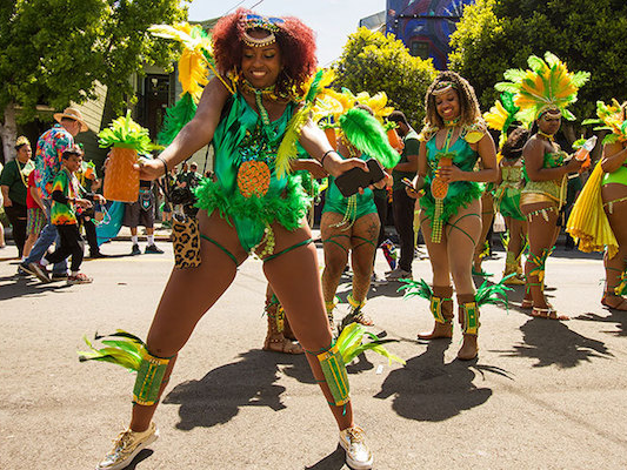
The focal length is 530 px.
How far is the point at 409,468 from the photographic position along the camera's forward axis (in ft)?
7.67

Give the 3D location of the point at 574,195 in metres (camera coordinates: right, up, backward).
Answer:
(7.11, 1.07, -14.26)

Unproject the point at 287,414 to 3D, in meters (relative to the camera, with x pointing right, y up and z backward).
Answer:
(-0.14, -0.98, -2.88)

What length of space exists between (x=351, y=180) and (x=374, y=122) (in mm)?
454

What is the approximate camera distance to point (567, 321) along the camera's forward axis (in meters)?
5.20

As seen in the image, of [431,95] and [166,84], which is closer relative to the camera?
[431,95]

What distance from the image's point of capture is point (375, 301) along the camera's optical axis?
6051mm

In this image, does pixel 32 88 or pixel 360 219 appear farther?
pixel 32 88

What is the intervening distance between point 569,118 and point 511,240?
221 centimetres

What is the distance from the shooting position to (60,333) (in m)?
4.36

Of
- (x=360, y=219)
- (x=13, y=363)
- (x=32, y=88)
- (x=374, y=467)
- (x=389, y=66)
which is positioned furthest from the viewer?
(x=389, y=66)

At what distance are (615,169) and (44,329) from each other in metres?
5.43

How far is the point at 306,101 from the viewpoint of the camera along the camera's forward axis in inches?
101

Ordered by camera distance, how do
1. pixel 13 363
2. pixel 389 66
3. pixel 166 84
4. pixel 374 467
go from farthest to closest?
pixel 166 84, pixel 389 66, pixel 13 363, pixel 374 467

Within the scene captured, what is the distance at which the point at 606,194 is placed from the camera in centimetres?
532

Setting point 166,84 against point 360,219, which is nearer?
point 360,219

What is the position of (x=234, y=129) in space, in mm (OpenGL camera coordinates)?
(-360, 481, -2400)

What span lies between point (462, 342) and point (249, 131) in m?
2.43

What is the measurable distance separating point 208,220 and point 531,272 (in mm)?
4003

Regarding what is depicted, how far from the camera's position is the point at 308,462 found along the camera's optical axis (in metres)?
2.38

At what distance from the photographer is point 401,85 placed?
65.1ft

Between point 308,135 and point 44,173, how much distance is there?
194 inches

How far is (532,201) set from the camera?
5.28 meters
